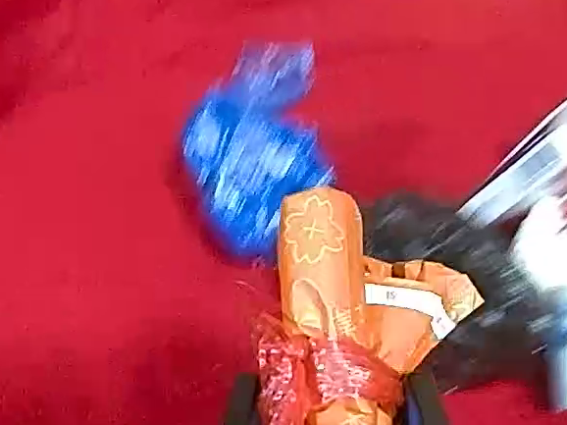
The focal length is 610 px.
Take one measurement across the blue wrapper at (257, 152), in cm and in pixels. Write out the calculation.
Physical size ≈ 7.0 cm
Endpoints: (186, 165), (317, 143)
Size in pixels = √((317 − 186)² + (165 − 143)²) = 133 px
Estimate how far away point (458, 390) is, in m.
0.248
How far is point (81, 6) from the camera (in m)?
0.489
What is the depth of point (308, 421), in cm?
10.5
